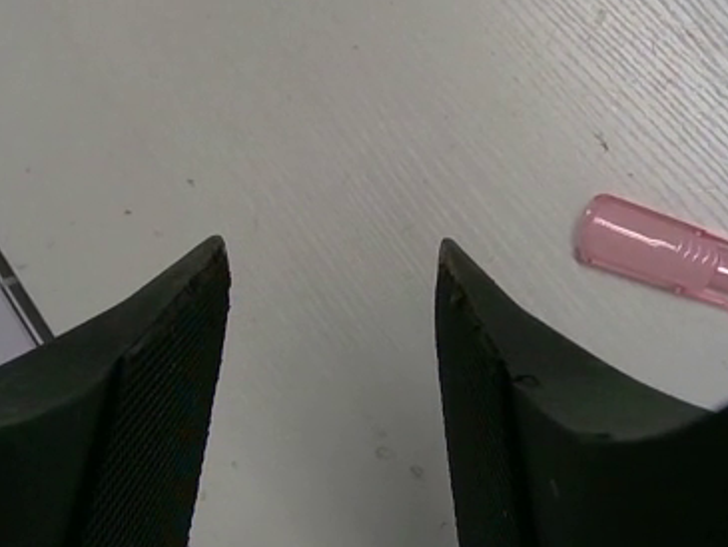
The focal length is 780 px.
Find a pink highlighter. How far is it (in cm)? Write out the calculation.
Pixel: (627, 238)
Edge pixels: (689, 296), (709, 233)
Span in the image = √((709 - 689)² + (296 - 233)²) = 66 px
Actual span ≈ 2.4 cm
Depth = focal length · actual span / span in the image = 780 · 2.4 / 66 = 28.4 cm
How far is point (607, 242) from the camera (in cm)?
28.7
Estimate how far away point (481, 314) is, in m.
0.105
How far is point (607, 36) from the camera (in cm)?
30.3
